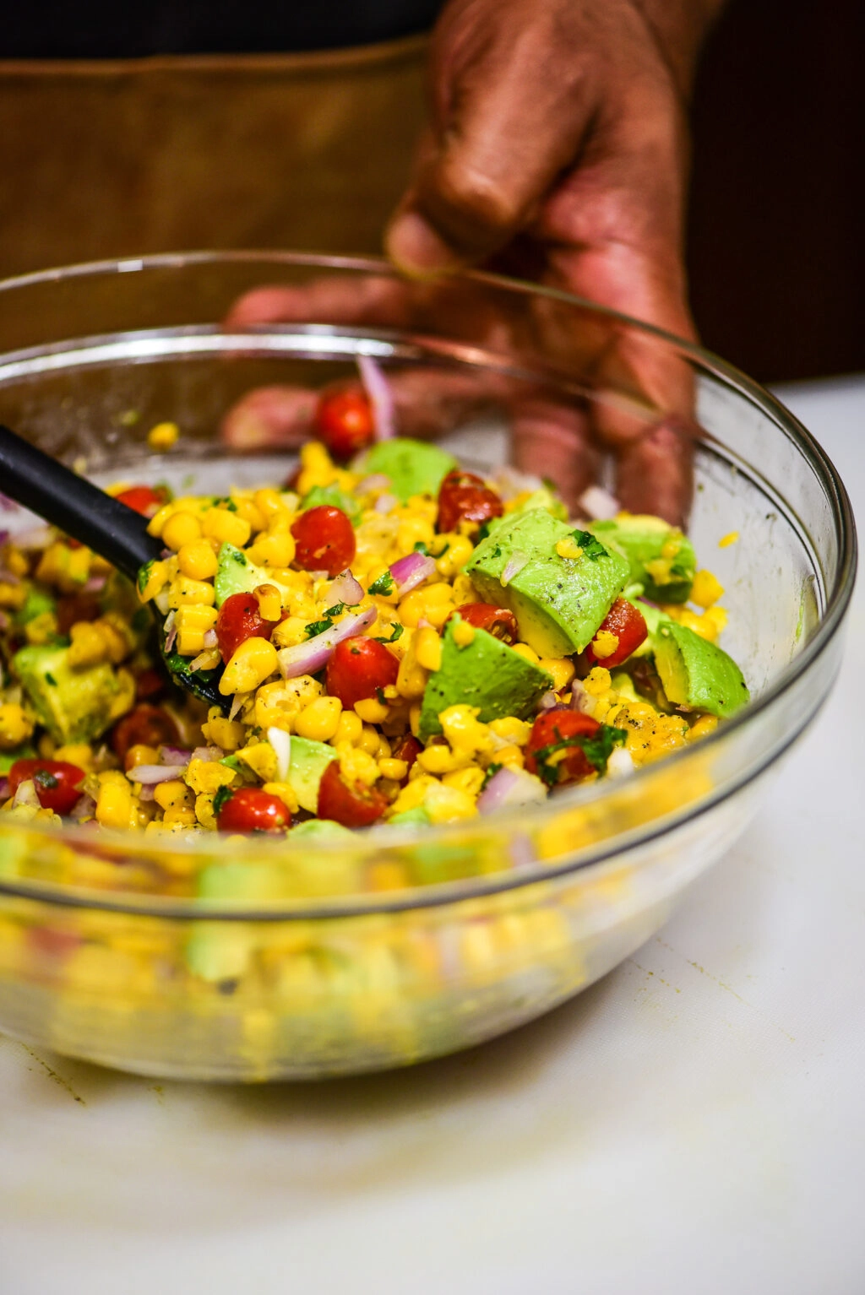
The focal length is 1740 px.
Out of the avocado chunk located at [548, 580] and point [356, 274], which is closer in?
A. point [356, 274] B. the avocado chunk located at [548, 580]
B
Out of the chopped cilantro located at [588, 747] and point [11, 898], which is closer in?
A. point [11, 898] B. the chopped cilantro located at [588, 747]
A
what depth is point [569, 739] at
A. 9.8 inches B. 15.9 inches C. 6.0 inches
B
does the camera sit more than 30 inches from the diced red onion located at [323, 645]
A. No B. Yes
A
Depth of the red tomato piece located at [563, 734] from the viewer?
A. 25.3 inches B. 16.0 inches
B
Point [327, 801] is less than 24 inches from camera, true?
A. Yes B. No
A
Between point [11, 898] and the avocado chunk located at [548, 580], what's the distance?
A. 6.1 inches B. 2.9 inches
A
